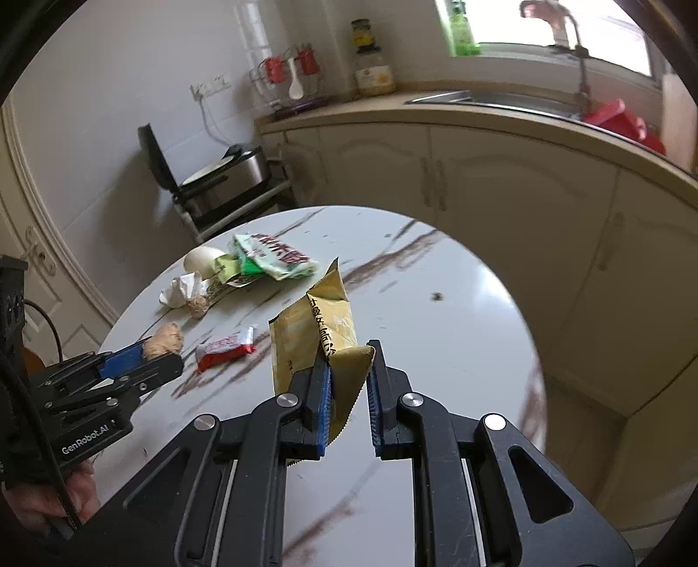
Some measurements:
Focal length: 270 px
### I want to know how far the point at x=380, y=55 is from the camera.
A. 0.83 m B. 2.41 m C. 1.41 m
A.

### Say which is nearer to the lens: the point at x=457, y=353 or the point at x=538, y=400.
A. the point at x=457, y=353 B. the point at x=538, y=400
B.

### Give me the range from the camera to the point at x=457, y=283.
A. 0.22 m B. 0.35 m
A.

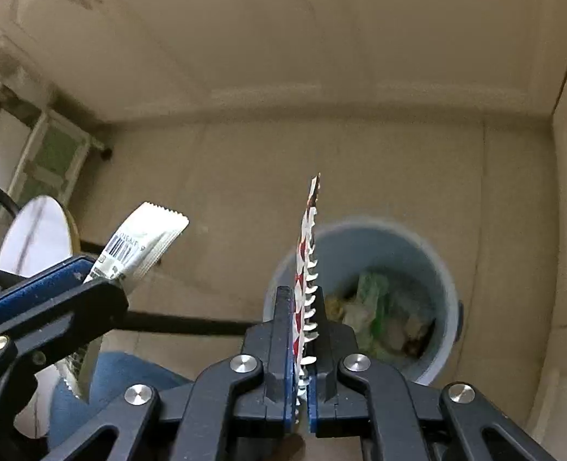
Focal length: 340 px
### I want to know how far the point at x=550, y=189 is from the camera.
A. 0.53 m B. 0.14 m C. 0.27 m D. 0.07 m
A.

### Say which is nearer to the lens: the point at x=329, y=154 or the point at x=182, y=418.
A. the point at x=182, y=418 B. the point at x=329, y=154
A.

### Give me the range from the camera to the point at x=187, y=184.
A. 0.92 m B. 1.41 m
A.

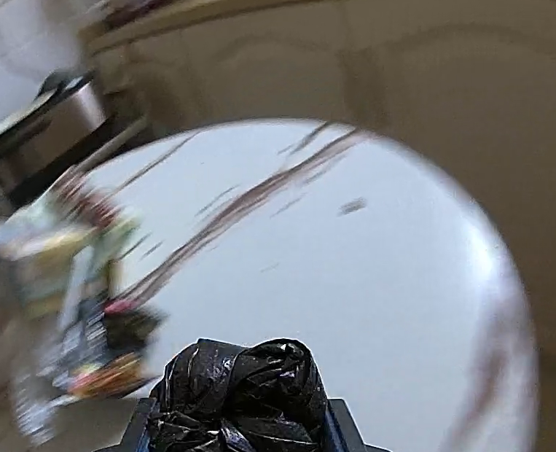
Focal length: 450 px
### I want to know how far the point at x=324, y=29 is from the camera.
A. 0.87 m B. 1.24 m C. 1.76 m D. 0.61 m
D.

### Say which is nearer to the lens: the point at x=331, y=301 or the point at x=443, y=46.
A. the point at x=331, y=301 B. the point at x=443, y=46
A.

### Give me the range from the camera to the point at x=485, y=236.
A. 0.34 m B. 0.22 m
B.

